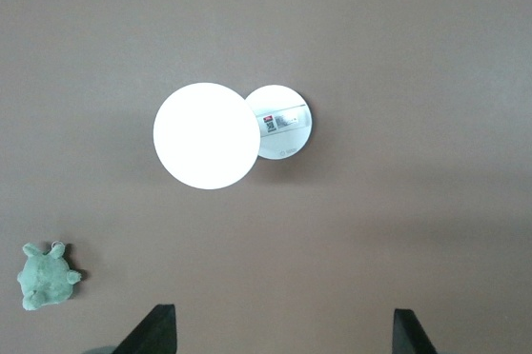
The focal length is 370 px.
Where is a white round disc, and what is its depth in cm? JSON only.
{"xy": [206, 134], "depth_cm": 40.8}
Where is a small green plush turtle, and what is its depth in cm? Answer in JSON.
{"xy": [48, 279], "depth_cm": 65.8}
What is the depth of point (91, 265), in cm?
68.7
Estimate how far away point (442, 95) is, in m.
0.603
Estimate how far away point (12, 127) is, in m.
0.645
